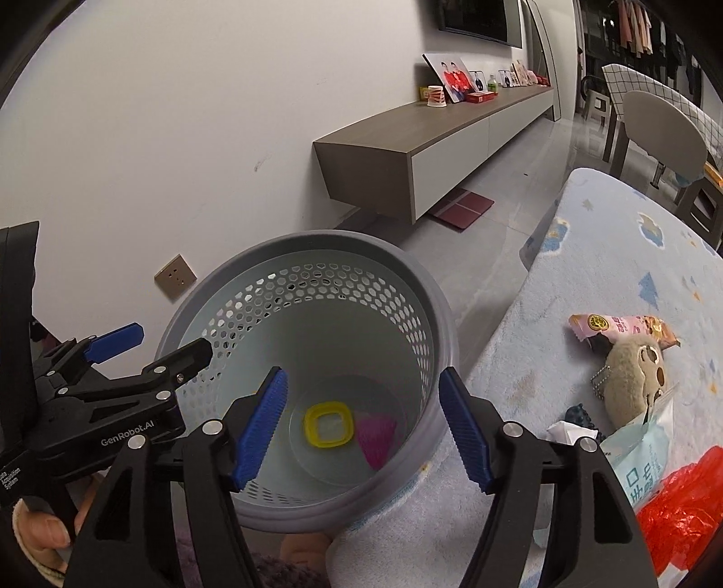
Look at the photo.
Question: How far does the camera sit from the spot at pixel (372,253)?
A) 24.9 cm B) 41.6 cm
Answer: A

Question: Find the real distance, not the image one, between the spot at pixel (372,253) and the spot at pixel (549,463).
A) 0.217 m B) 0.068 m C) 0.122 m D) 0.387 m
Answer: A

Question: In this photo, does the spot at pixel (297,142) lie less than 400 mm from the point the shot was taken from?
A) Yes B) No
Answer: B

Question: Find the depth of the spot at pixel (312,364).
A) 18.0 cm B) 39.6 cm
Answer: B

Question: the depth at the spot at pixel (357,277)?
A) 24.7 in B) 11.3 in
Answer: B

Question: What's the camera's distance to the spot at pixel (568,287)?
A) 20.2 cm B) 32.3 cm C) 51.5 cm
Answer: A

